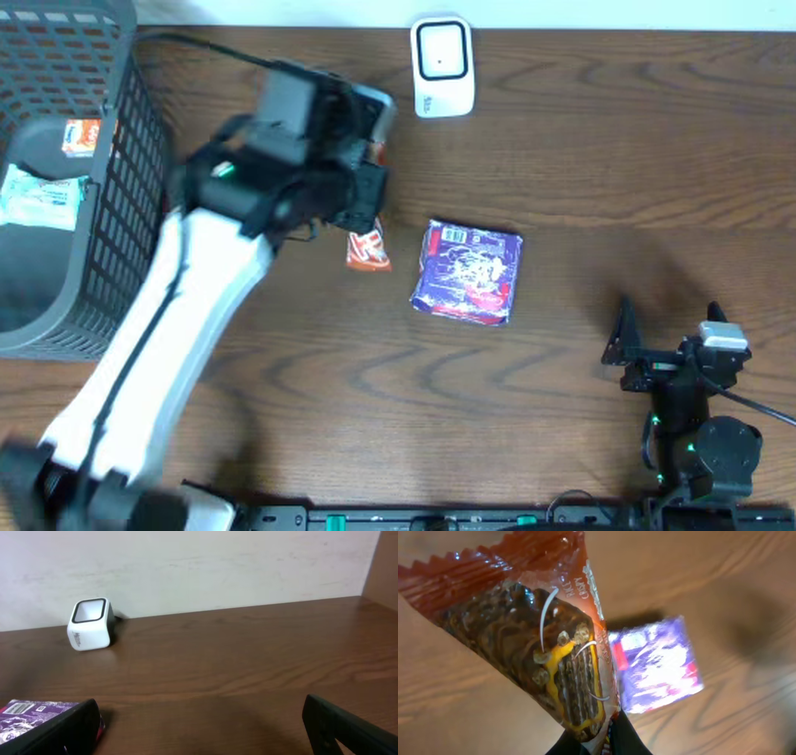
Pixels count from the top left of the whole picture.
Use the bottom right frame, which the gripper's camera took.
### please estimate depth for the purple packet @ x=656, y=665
28.8 cm.

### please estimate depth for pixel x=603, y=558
36.1 cm.

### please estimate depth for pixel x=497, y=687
30.3 cm.

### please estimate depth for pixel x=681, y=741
34.5 cm.

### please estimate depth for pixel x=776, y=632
40.9 cm.

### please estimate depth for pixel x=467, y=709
29.2 cm.

